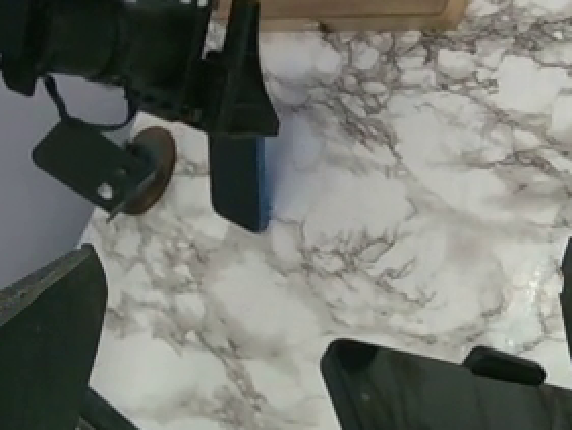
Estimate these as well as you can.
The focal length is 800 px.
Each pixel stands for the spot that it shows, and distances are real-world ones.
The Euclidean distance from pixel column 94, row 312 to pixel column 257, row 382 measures 49 centimeters.
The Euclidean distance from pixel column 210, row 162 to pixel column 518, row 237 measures 29 centimeters.
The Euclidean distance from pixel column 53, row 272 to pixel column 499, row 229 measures 42 centimeters.
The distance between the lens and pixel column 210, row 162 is 69 centimeters.
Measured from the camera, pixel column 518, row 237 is 51 centimeters away.
